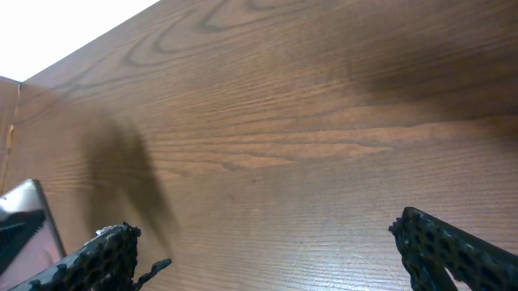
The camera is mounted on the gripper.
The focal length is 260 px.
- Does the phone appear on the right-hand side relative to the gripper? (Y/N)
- N
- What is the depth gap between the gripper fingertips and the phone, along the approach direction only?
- 5.8 inches
